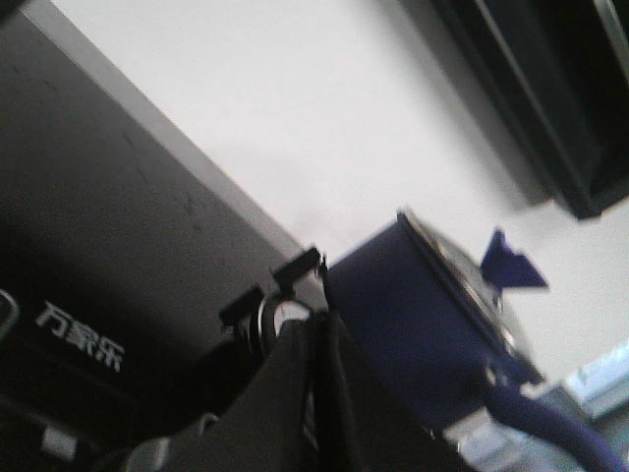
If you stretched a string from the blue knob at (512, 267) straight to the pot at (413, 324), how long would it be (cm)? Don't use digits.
ten centimetres

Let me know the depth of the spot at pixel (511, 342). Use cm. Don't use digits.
thirty centimetres

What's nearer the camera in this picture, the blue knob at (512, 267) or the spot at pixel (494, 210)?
the blue knob at (512, 267)

